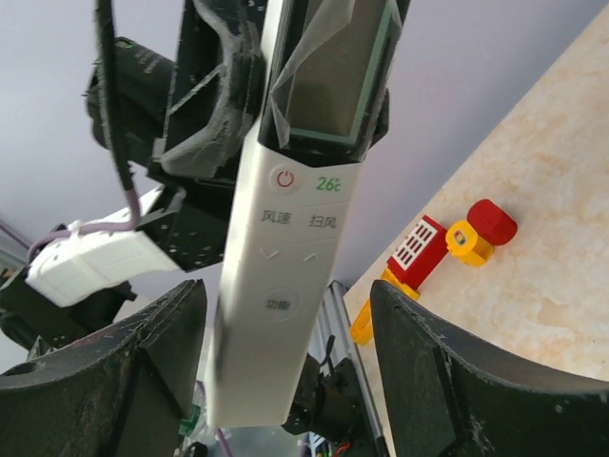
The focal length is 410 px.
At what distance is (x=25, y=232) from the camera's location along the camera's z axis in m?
0.73

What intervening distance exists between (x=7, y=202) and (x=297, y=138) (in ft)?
2.64

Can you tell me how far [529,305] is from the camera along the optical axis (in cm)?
43.7

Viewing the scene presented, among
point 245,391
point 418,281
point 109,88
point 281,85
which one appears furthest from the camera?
point 418,281

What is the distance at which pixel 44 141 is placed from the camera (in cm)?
66.9

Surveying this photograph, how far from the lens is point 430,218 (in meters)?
0.61

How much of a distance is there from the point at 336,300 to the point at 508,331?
380mm

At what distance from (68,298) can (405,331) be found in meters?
0.40

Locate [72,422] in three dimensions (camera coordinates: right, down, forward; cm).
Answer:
(-3.5, 2.9, 6.0)

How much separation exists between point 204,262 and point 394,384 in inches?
8.97

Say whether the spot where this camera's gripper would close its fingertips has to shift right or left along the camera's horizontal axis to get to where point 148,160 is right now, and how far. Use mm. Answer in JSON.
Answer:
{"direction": "left", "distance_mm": 98}

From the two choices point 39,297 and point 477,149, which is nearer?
point 39,297

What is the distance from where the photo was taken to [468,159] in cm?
67.5

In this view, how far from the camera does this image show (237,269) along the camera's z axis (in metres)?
0.11

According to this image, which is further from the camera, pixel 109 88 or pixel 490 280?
pixel 490 280

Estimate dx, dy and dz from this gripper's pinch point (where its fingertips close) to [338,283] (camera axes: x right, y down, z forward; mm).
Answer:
(74, 88, 674)

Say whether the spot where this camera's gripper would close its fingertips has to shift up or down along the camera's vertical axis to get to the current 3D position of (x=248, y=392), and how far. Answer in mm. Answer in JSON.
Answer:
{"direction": "down", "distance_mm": 29}

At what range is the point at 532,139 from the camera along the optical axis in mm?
573

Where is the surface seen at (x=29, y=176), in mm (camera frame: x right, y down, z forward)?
(-474, -89, 692)

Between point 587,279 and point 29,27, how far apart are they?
31.15 inches

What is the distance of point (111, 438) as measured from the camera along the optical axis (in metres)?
0.07

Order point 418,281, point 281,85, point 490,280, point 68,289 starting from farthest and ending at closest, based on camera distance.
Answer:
point 418,281, point 490,280, point 68,289, point 281,85

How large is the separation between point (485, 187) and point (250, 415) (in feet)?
1.84

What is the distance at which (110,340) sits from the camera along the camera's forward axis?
0.09 m

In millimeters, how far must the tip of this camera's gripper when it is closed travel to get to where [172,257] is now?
199

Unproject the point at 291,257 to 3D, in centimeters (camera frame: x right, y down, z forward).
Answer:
(-0.3, 0.8, 10.8)

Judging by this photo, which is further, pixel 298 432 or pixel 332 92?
pixel 298 432
